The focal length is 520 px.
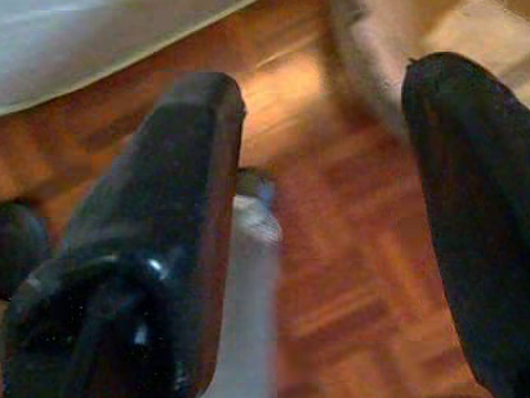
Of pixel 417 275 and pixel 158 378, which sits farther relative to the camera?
pixel 417 275

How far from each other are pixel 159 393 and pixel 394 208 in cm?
59.8

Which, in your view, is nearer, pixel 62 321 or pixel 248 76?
pixel 62 321

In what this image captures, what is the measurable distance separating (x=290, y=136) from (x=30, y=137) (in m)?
0.319

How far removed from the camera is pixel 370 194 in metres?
0.641

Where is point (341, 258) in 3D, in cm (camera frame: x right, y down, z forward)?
(9.7, 7.5, 66.1)

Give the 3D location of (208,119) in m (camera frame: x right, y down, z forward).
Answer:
(-0.008, -0.011, 0.074)

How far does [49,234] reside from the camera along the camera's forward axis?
0.692 metres

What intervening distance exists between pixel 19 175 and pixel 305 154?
35.5cm

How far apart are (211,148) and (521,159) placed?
0.039 m

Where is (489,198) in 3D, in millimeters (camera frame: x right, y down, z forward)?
(28, 0, 62)

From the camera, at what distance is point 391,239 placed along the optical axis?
2.131ft

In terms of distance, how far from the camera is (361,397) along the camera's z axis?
69.4 centimetres

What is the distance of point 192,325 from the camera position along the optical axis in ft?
0.216

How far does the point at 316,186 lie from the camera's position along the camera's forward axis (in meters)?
0.649

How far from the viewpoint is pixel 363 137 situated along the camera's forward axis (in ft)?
2.055

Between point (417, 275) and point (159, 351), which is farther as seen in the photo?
point (417, 275)

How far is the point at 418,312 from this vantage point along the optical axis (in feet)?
2.193

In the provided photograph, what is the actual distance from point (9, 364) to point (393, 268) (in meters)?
0.624

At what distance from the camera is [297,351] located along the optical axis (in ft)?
2.278

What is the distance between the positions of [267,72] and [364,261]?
264mm
